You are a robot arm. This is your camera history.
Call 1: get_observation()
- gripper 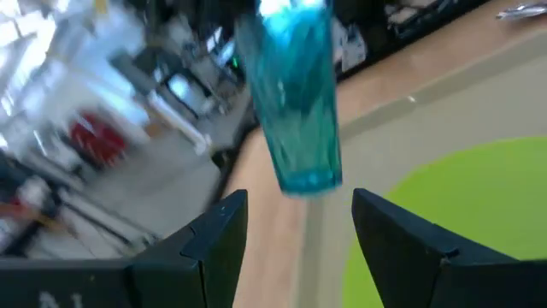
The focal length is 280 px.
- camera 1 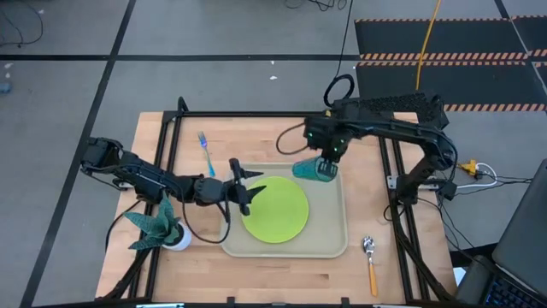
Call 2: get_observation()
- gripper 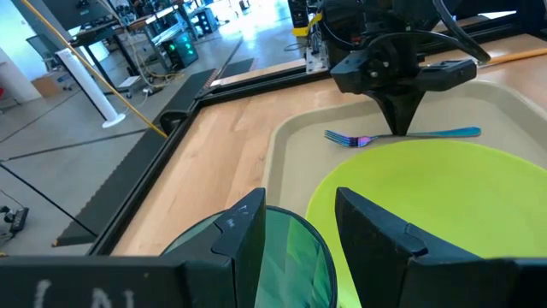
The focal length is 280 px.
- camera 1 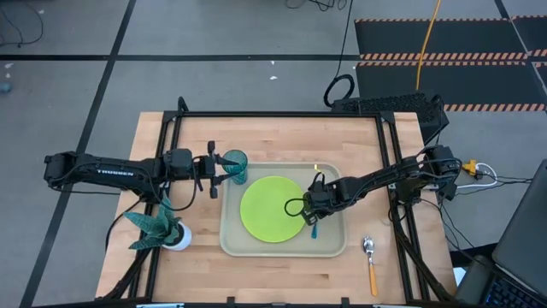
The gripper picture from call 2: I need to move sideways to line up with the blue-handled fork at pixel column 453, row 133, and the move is 22.8 centimetres right.
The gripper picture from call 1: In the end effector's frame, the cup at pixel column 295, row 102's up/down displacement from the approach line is 1.9 centimetres up.
